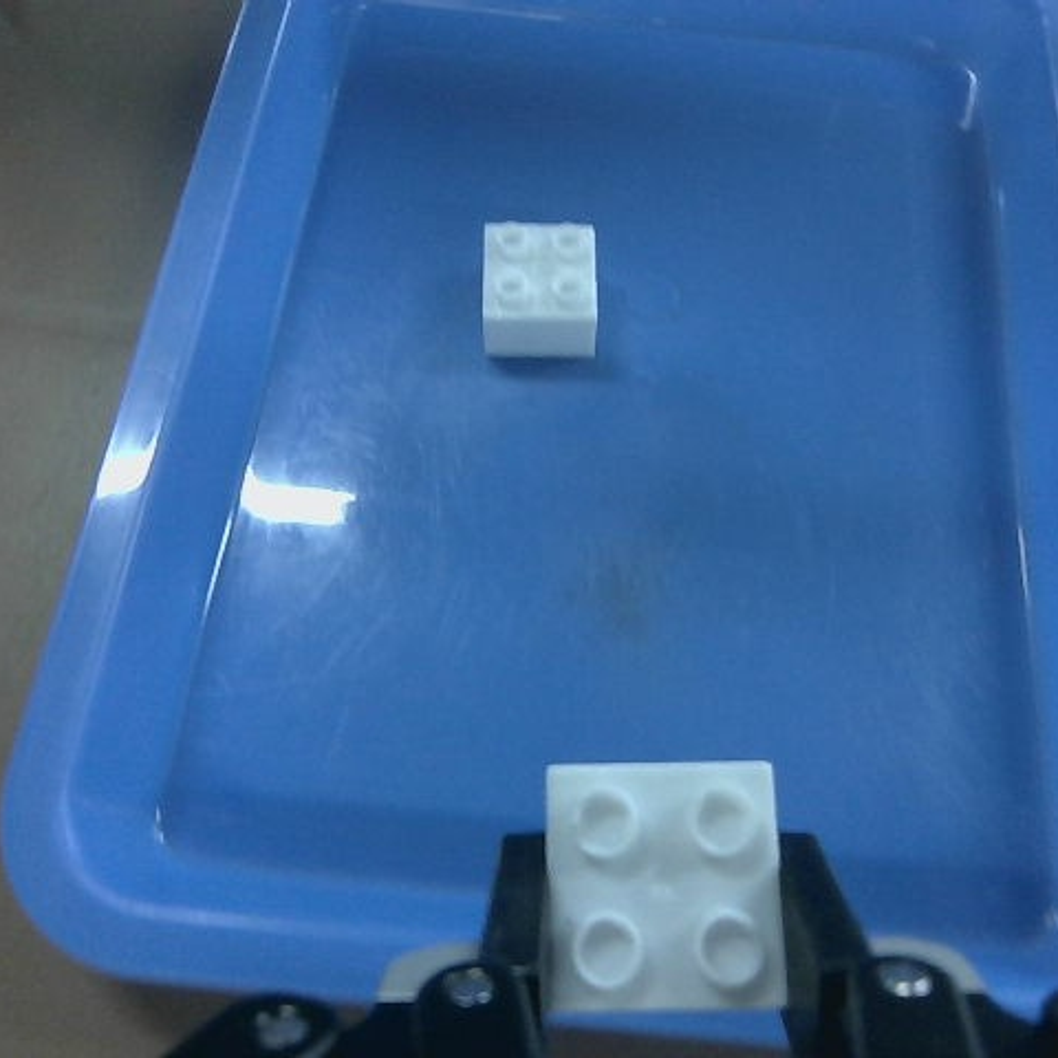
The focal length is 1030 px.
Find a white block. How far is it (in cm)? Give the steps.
Pixel: (662, 849)
Endpoints: (663, 766), (667, 1008)
Size in pixels = √((667 - 663)² + (1008 - 766)²) = 242 px
Real size ≈ 3.0 cm
Depth = focal length × real size / size in pixels = 1030 × 3.0 / 242 = 12.8 cm
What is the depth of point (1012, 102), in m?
0.337
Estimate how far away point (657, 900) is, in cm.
13.5
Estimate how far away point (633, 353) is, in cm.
30.2
